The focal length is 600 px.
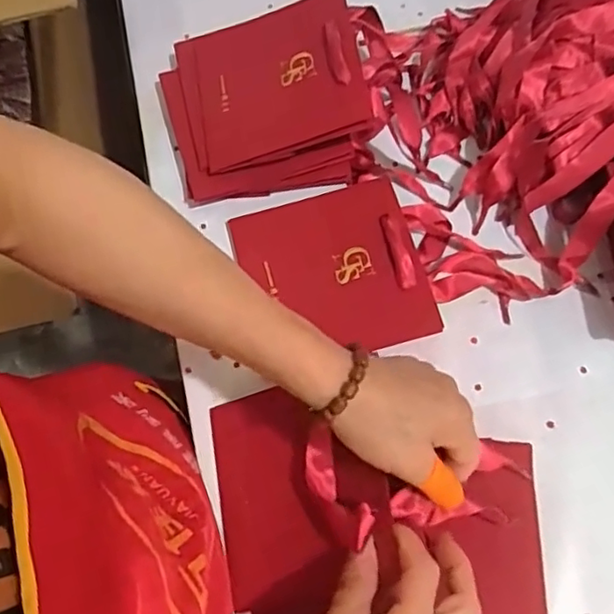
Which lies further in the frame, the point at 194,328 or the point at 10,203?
the point at 194,328

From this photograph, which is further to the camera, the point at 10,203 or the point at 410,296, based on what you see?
the point at 410,296

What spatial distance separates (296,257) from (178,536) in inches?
9.36

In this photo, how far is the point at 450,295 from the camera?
479mm

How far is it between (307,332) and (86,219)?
121mm

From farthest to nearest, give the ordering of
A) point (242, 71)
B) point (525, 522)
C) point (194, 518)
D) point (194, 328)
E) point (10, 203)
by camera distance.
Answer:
point (242, 71), point (525, 522), point (194, 518), point (194, 328), point (10, 203)

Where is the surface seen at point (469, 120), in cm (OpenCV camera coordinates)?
(14.4, -16.5, 53.3)

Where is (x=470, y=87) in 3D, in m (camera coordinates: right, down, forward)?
(0.146, -0.196, 0.536)

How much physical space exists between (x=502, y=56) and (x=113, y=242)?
0.386 m

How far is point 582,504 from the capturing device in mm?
430

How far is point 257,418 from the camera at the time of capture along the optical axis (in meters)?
0.433

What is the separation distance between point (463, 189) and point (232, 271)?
0.884 feet

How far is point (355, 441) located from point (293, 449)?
108 millimetres

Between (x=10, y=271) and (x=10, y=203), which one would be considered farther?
(x=10, y=271)

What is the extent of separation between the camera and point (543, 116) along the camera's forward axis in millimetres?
467

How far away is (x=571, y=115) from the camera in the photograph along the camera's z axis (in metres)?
0.470

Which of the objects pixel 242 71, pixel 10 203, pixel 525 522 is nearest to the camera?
pixel 10 203

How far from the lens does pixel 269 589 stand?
39.0 cm

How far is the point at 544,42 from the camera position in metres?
0.476

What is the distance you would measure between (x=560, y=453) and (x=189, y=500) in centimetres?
27.0

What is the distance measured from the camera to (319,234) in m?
0.488

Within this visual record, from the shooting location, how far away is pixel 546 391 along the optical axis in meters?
0.454

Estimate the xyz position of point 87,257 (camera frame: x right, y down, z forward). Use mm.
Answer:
(-106, -24, 289)
